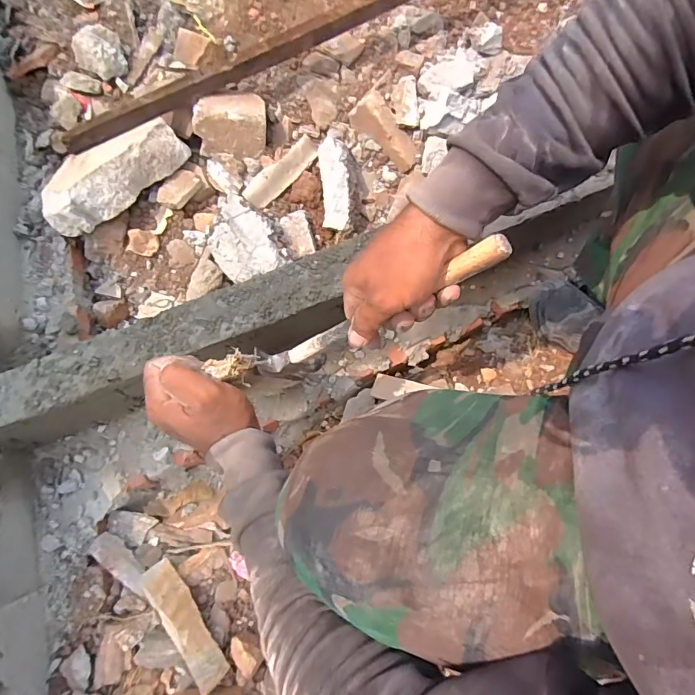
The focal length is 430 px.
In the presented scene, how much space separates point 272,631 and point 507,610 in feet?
0.54

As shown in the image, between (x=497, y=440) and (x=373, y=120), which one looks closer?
(x=497, y=440)

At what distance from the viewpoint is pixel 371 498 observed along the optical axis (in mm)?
252

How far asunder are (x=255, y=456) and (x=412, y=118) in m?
0.76

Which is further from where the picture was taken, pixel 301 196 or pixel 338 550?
pixel 301 196

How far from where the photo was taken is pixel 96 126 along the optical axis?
0.78 m

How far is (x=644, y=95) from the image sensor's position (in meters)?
0.28

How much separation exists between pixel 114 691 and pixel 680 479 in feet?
2.50

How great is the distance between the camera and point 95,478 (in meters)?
0.70

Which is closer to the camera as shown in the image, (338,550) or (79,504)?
(338,550)

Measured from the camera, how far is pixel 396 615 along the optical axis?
0.25 m

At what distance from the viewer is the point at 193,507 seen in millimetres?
731

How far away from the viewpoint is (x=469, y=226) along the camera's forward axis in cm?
32.1

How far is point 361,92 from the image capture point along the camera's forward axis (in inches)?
35.28

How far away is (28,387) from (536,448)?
633 mm

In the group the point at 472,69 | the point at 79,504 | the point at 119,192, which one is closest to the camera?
the point at 79,504

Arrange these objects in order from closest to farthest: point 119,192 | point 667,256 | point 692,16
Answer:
point 692,16
point 667,256
point 119,192

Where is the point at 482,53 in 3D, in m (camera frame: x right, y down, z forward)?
(0.280, -0.610, 0.887)

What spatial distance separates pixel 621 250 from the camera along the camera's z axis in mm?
484

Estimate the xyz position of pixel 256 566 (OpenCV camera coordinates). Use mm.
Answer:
(-72, 173, 338)

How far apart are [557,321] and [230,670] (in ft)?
2.53

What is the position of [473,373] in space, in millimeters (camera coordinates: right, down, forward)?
(237, 48, 801)

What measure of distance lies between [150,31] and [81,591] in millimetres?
1066
